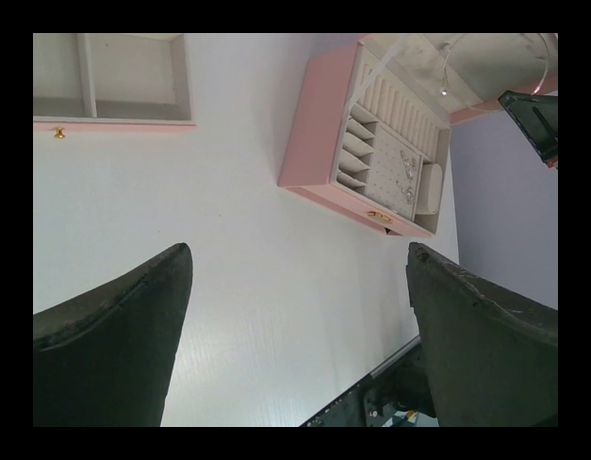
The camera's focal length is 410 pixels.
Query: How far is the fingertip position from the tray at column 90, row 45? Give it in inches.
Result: 11.3
